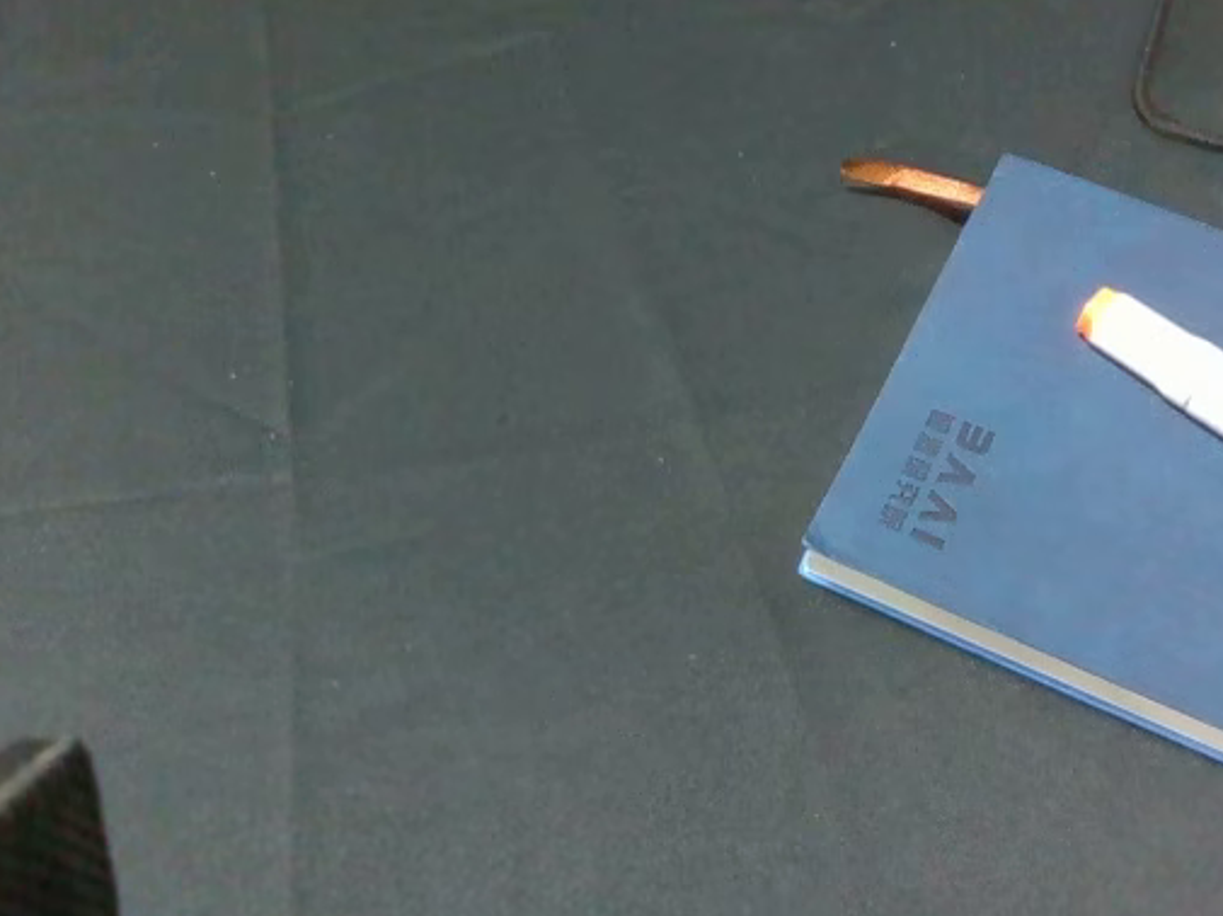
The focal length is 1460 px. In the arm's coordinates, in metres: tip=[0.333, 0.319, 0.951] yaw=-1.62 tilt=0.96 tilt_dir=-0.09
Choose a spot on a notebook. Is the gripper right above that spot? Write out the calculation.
Notebook: pixel (1083, 558)
Where the gripper would land: below the image
Gap right in the image ≈ 0.115 m
Gap up in the image ≈ 0.137 m
Image right, in the arm's axes = (cos(yaw), sin(yaw)) = (cos(-1.62), sin(-1.62)) = (-0.049, -0.999)
Image up, in the arm's axes = (-sin(yaw), cos(yaw)) = (0.999, -0.049)
Move = gap right × image right + gap up × image up = 0.115 × (-0.049, -0.999) + 0.137 × (0.999, -0.049) = (0.131, -0.122) m
New position = tip + move = (0.333, 0.319) + (0.131, -0.122) = (0.464, 0.197) m
Distance to move = √(0.131² + (-0.122)²) = 0.179 m
Lined up (within 0.02 m)? 0.179 ≥ 0.02, so no
